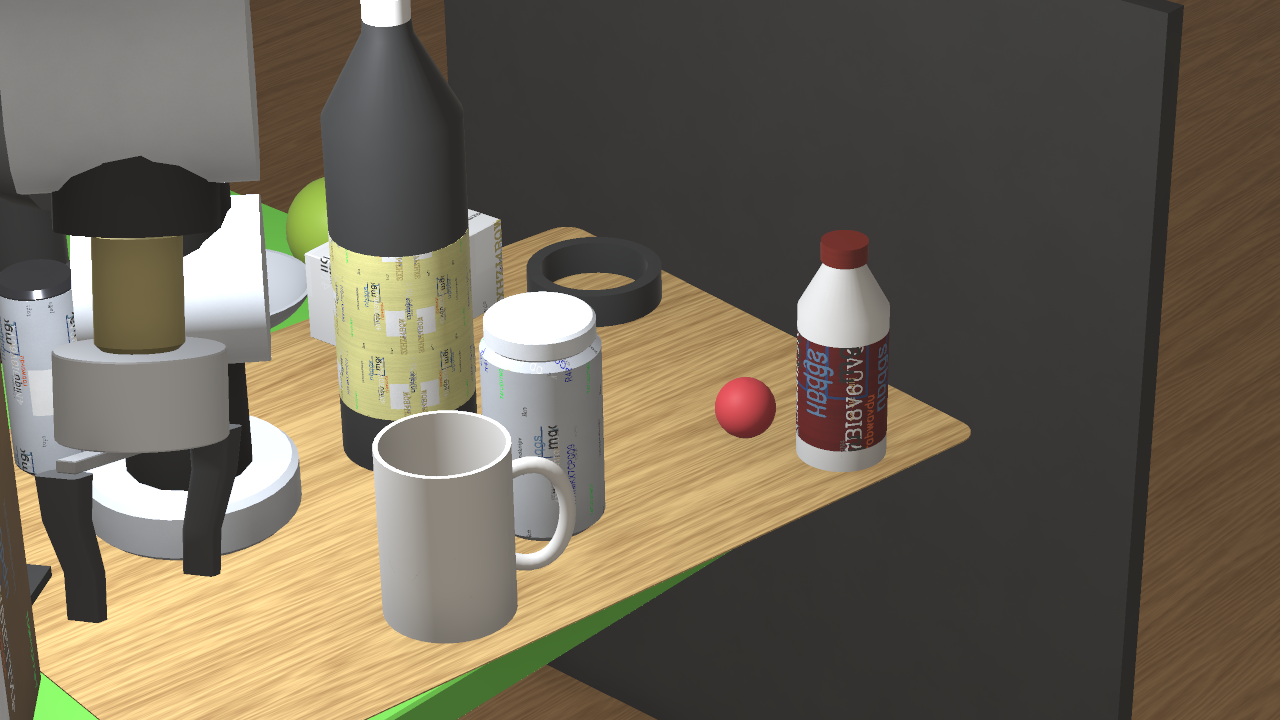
Q1. How far off is the can at column 28, row 355 from whoever took this picture?
A1. From the viewpoint of this photo, the can at column 28, row 355 is 6.2 ft away.

Q2. How far off is the bottle at column 397, row 232 from whoever took this picture?
A2. From the viewpoint of this photo, the bottle at column 397, row 232 is 6.1 ft away.

Q3. How far off is the spot at column 70, row 313 from whoever took this picture?
A3. From the viewpoint of this photo, the spot at column 70, row 313 is 6.2 ft away.

Q4. How far off is the spot at column 505, row 322 from whoever took this picture?
A4. From the viewpoint of this photo, the spot at column 505, row 322 is 6.0 ft away.

Q5. How far off is the spot at column 784, row 318 from whoever took this picture?
A5. From the viewpoint of this photo, the spot at column 784, row 318 is 8.1 ft away.

Q6. How far off is the spot at column 1087, row 142 from whoever took this picture?
A6. From the viewpoint of this photo, the spot at column 1087, row 142 is 7.2 ft away.

Q7. Estimate the camera's range to the spot at column 743, row 570.
A7. The distance from the camera to the spot at column 743, row 570 is 8.6 ft.

Q8. What's the range from the camera to the spot at column 638, row 411?
A8. The range from the camera to the spot at column 638, row 411 is 6.6 ft.

